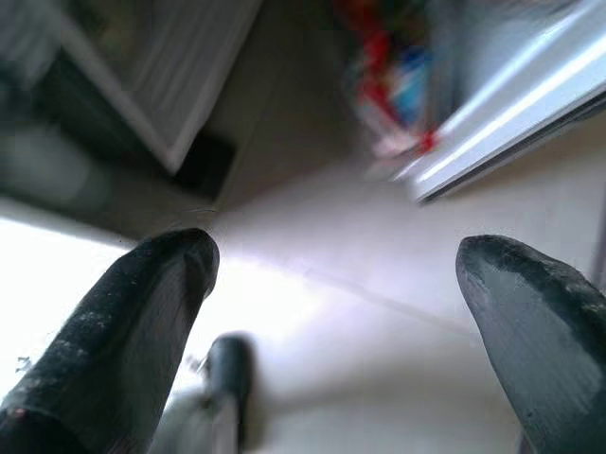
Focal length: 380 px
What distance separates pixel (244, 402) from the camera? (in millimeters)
640 millimeters

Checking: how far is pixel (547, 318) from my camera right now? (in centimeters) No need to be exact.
7 centimeters

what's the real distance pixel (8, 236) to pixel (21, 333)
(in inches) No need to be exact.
7 inches

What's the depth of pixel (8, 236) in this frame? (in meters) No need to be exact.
0.67 meters

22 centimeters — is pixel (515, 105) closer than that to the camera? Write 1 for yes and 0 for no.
0

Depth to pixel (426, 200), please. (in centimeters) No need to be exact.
70 centimeters

